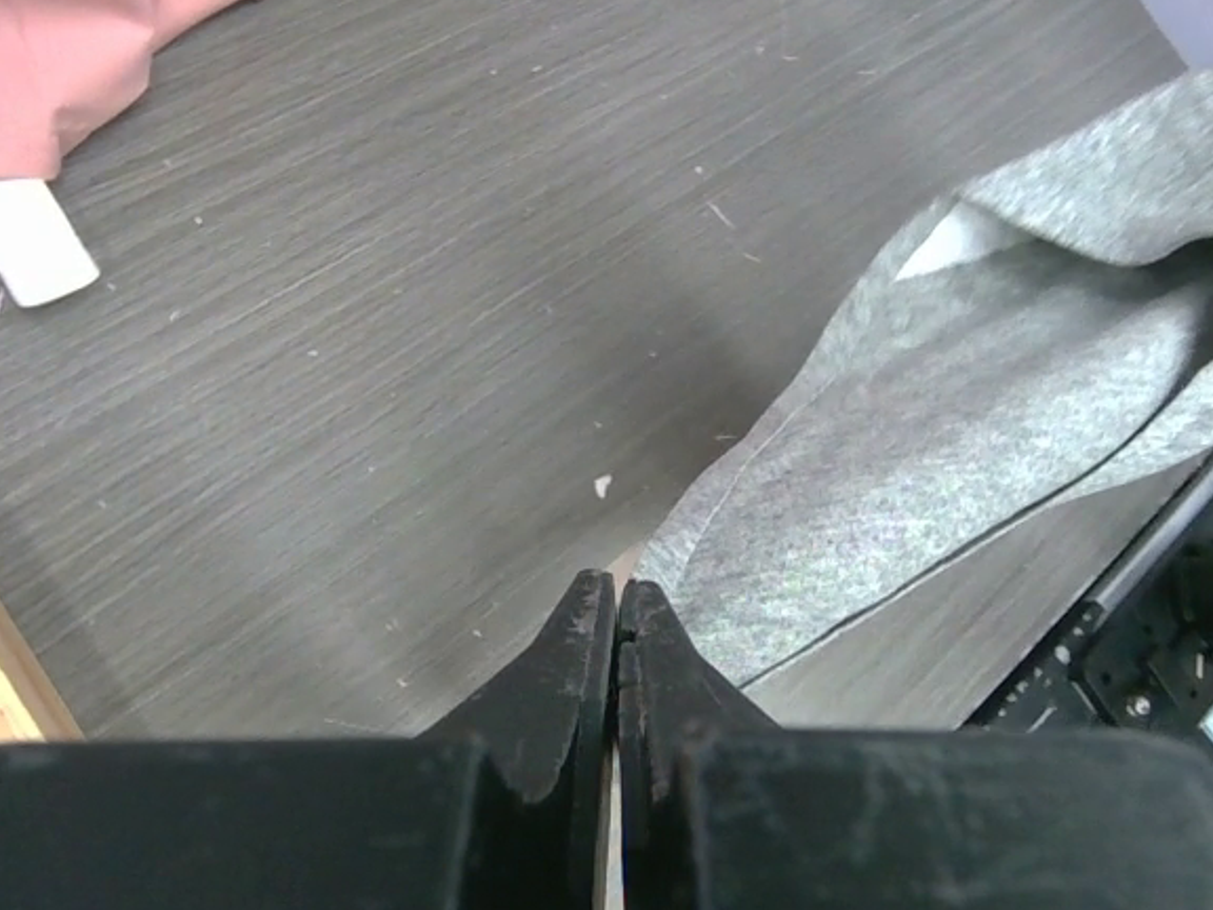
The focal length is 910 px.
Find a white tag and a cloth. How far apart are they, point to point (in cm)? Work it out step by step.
White tag: at (20, 230), depth ≈ 32.2 cm
Cloth: at (999, 409), depth ≈ 18.5 cm
Offset across the image ≈ 30.2 cm
Depth offset = 32.2 - 18.5 = 13.7 cm
Total distance = sqrt(offset across the image^2 + depth offset^2) = sqrt(30.2^2 + 13.7^2) = 33.2 cm
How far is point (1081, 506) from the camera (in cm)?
48.4
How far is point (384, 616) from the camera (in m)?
0.355
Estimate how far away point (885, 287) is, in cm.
21.8
